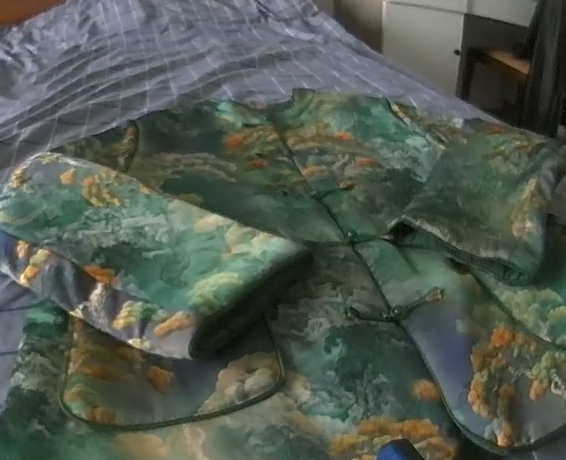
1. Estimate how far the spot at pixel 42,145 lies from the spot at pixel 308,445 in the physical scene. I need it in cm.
58.1 centimeters.
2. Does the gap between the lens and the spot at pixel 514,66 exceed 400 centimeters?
Nope.
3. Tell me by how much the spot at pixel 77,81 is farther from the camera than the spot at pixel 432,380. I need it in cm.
65.1 centimeters.
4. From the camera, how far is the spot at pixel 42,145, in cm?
60.8 centimeters.
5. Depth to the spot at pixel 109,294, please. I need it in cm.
29.6 centimeters.
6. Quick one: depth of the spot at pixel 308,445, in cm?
23.2 centimeters.
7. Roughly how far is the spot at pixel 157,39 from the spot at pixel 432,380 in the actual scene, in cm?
129.2 centimeters.
